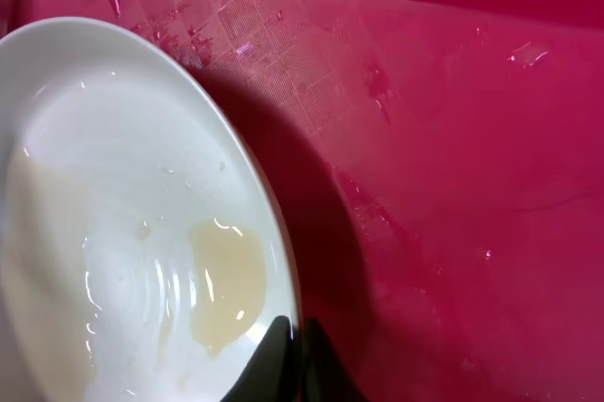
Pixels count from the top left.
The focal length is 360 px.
Prompt: To get the red tray at (480, 168) out of the picture by the shortest sideways route, do I slide it left or right?
Response: Right

Prompt: Splitting the image down the middle, would the left piece hold more or less of the red tray at (480, 168) than the right piece?
Response: Less

